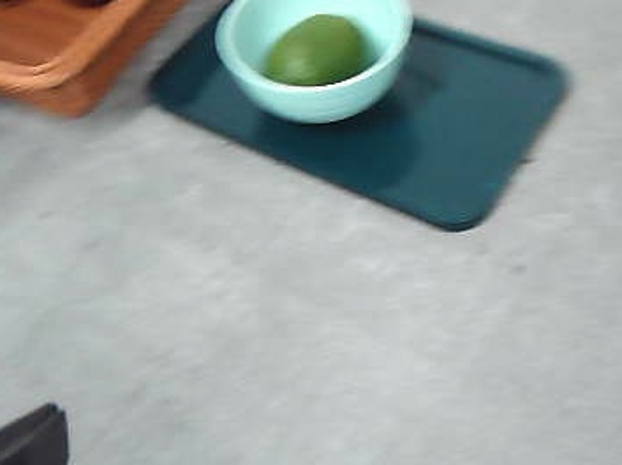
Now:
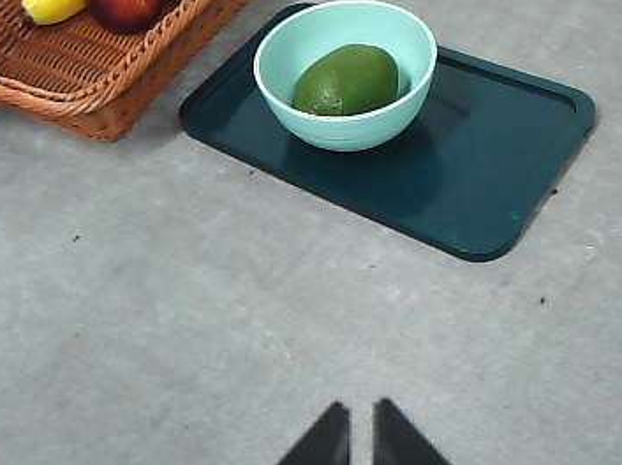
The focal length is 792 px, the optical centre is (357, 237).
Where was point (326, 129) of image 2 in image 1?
[298, 100]
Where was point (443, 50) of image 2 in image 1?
[416, 19]
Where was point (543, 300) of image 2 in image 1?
[519, 268]
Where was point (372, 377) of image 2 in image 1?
[351, 348]
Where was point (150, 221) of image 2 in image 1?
[122, 196]
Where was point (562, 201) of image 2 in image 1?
[537, 169]
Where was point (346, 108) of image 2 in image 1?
[316, 79]
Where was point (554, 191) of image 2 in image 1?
[527, 160]
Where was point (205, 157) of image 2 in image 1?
[176, 131]
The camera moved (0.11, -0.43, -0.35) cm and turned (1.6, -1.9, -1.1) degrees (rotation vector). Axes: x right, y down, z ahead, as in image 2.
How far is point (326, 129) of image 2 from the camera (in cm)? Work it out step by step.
In image 1: (298, 100)
Lens distortion: small
Without the rotation = (298, 100) rotated by (-1.6, 1.9, 1.1) degrees = (327, 122)
Parallax in y = 122 − 129 = -7 px, too small to triangulate
Estimated depth ≈ 50.1 cm
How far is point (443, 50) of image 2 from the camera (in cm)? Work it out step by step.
In image 1: (416, 19)
Lens distortion: small
Without the rotation = (416, 19) rotated by (-1.6, 1.9, 1.1) degrees = (446, 43)
Parallax in y = 43 − 50 = -7 px, too small to triangulate
Estimated depth ≈ 60.0 cm
